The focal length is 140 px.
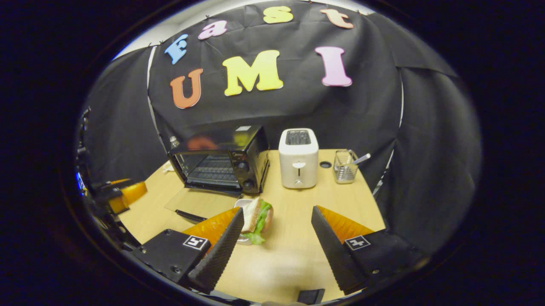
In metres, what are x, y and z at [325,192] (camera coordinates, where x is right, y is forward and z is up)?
(0.176, 0.437, -0.143)

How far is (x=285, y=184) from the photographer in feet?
1.554

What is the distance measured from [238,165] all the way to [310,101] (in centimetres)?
52.5

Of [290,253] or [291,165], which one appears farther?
[291,165]

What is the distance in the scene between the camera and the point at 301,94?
2.087 ft

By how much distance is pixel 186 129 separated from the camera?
860 mm

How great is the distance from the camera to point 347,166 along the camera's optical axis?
0.417 metres

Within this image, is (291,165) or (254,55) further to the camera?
(254,55)

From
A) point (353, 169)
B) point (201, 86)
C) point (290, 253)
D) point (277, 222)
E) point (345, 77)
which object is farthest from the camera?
point (201, 86)

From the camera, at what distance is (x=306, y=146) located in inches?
16.02

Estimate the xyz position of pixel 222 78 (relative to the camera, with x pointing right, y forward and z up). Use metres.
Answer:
(-0.323, 0.662, 0.544)

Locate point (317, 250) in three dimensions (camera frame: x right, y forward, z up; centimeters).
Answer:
(10.5, 24.7, -26.3)

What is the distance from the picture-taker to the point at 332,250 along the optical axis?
7.1 cm

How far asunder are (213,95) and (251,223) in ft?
2.742

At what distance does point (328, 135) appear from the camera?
712 mm

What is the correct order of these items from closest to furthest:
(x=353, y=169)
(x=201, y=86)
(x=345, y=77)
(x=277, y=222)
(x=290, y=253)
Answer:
(x=290, y=253), (x=277, y=222), (x=353, y=169), (x=345, y=77), (x=201, y=86)

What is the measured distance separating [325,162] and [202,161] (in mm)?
569

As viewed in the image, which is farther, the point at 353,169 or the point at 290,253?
the point at 353,169

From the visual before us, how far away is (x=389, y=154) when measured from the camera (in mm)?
674

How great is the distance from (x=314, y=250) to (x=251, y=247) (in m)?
0.161

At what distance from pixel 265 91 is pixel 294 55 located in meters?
0.299

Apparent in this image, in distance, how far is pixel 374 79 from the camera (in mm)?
486

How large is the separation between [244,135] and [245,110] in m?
0.373
